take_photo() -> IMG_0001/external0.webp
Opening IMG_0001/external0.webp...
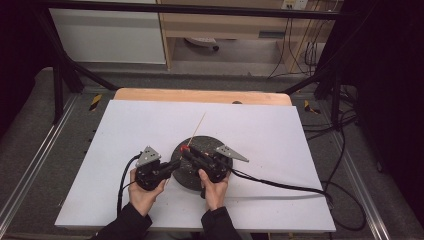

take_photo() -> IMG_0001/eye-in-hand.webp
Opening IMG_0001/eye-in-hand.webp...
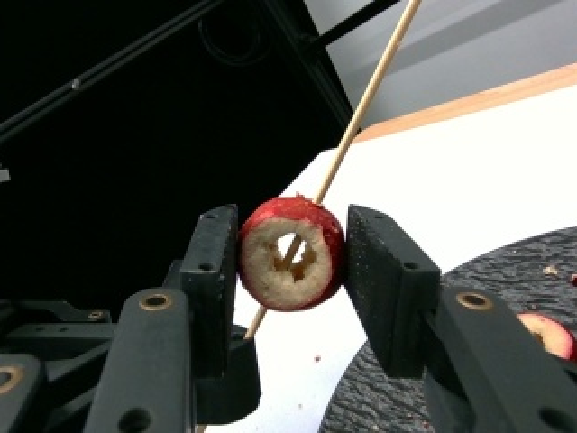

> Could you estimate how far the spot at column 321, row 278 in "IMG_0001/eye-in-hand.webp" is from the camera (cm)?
9.6 centimeters
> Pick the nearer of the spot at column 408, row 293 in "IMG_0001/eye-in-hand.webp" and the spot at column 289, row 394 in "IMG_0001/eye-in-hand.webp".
the spot at column 408, row 293 in "IMG_0001/eye-in-hand.webp"
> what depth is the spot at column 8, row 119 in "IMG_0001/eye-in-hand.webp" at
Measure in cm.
92.9 centimeters
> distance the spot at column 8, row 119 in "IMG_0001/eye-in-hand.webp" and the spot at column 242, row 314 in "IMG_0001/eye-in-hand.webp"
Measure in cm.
94.1 centimeters
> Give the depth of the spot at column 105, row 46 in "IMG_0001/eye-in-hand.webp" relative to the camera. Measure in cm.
110.1 centimeters
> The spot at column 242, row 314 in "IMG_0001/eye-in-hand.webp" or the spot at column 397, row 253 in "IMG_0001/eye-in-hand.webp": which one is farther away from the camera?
the spot at column 242, row 314 in "IMG_0001/eye-in-hand.webp"
